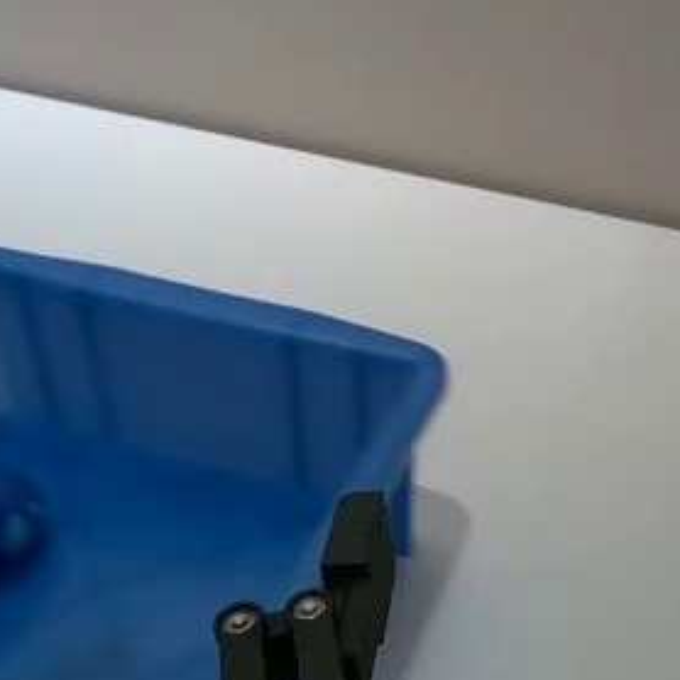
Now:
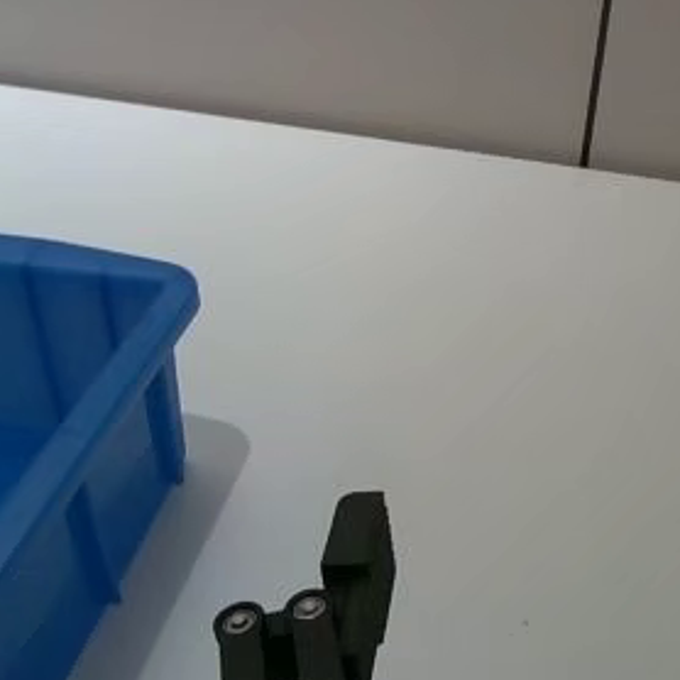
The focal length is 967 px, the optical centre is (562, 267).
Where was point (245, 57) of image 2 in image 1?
[467, 126]
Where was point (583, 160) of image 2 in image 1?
out of view
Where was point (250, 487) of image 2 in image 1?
[472, 565]
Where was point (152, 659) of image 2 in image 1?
out of view
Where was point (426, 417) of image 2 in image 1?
[641, 507]
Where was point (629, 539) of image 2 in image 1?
out of view
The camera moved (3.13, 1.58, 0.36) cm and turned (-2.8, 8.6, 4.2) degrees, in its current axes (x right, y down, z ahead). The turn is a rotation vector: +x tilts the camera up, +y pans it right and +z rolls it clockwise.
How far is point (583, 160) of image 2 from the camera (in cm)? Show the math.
Same point in image 1: out of view, so can't triangulate
Estimated depth ≈ 54.1 cm
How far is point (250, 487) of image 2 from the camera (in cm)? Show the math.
Same point in image 1: (472, 565)
Lens distortion: small
Without the rotation = (472, 565) rotated by (2.8, -8.6, -4.2) degrees = (346, 532)
Shift in x = 346 - 250 = 96 px
Pixels from centre = 346 - 562 = -216 px
Depth = (focal length · move right - pixels from centre · move ahead) / shift = (967 · 3.13 - (-216) · 0.36) / 96 = (3026.71 - (-77.76)) / 96 = 3104.47 / 96 = 32.3 cm
